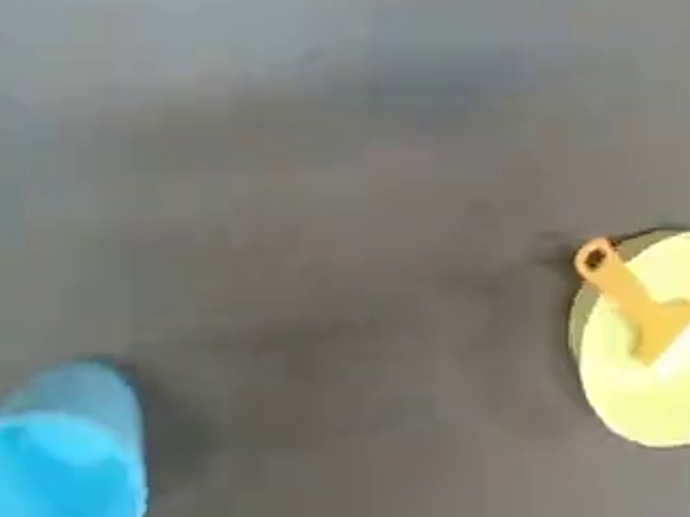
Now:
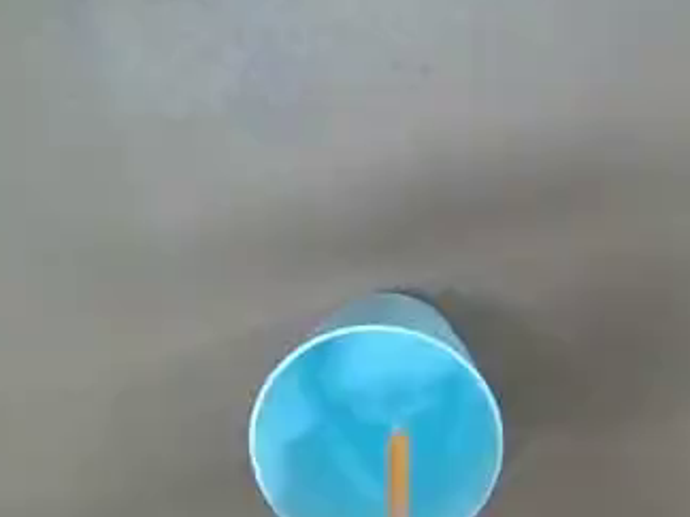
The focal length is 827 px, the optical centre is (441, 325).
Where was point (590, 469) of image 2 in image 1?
[248, 494]
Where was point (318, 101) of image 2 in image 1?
[23, 209]
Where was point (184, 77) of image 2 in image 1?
out of view
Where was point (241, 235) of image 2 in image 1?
out of view
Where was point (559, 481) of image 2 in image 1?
[223, 503]
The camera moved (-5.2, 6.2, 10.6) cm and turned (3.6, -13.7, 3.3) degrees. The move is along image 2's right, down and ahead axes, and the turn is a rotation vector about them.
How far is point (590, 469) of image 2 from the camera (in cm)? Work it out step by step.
Same point in image 1: (248, 494)
Lens distortion: small
With the camera's turn undone = (248, 494) rotated by (-3.6, 13.7, -3.3) degrees = (459, 549)
Shift in x = 459 - 590 = -131 px
Pixels from centre = 459 - 441 = 18 px
Depth = (focal length * move right - pixels from centre * move ahead) / shift = (827 * (-5.2) - 18 * 10.6) / (-131) = (-4300.4 - 190.8) / (-131) = -4491.2 / (-131) = 34.3 cm
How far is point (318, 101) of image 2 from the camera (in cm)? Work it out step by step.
Same point in image 1: (23, 209)
Lens distortion: small
With the camera's turn undone = (23, 209) rotated by (-3.6, 13.7, -3.3) degrees = (246, 286)
Shift in y = 286 - 101 = 185 px
Pixels from centre = 286 - 325 = -39 px
Depth = (focal length * move down - pixels from centre * move ahead) / shift = (827 * 6.2 - (-39) * 10.6) / 185 = (5127.4 - (-413.4)) / 185 = 5540.8 / 185 = 30.0 cm
